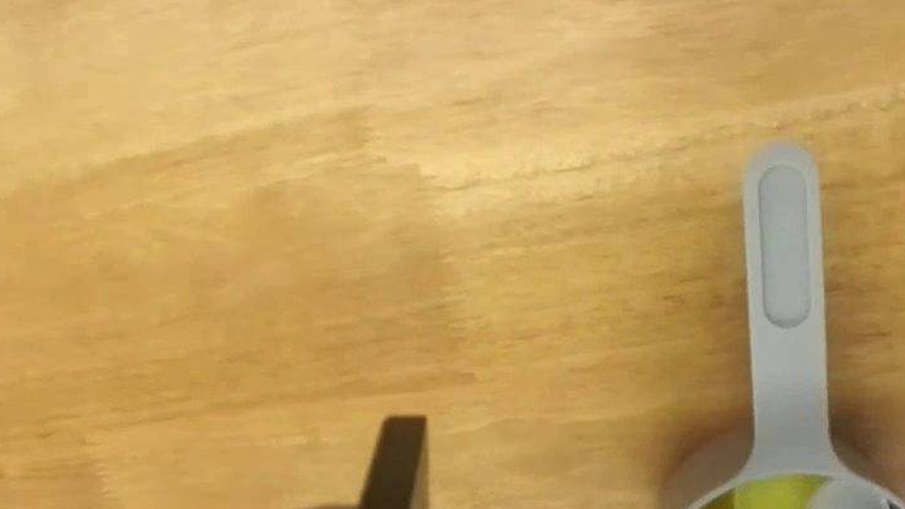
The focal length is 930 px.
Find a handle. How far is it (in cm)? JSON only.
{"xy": [783, 178], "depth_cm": 23.7}
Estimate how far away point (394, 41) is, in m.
0.30
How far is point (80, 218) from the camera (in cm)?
33.0
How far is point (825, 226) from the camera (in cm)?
29.1
